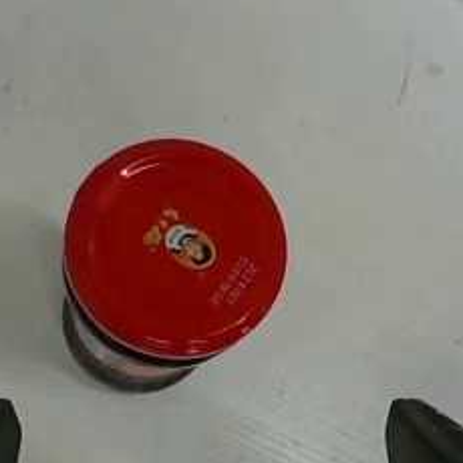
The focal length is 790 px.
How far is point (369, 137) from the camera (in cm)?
39.7
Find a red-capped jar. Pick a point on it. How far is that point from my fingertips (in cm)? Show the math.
Where the fingertips would meet: pixel (199, 419), depth ~ 14.9 cm
Red-capped jar: pixel (174, 230), depth ~ 22.7 cm
Ahead = object depth - fingertip depth = 22.7 - 14.9 = 7.8 cm
Right of the fingertips ~ -1.0 cm
Down from the fingertips ~ -4.6 cm
Total distance = sqrt(ahead**2 + right**2 + down**2) = sqrt(7.8**2 + (-1.0)**2 + (-4.6)**2) = 9.1 cm
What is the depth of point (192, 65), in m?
0.383
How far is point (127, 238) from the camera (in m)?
0.223
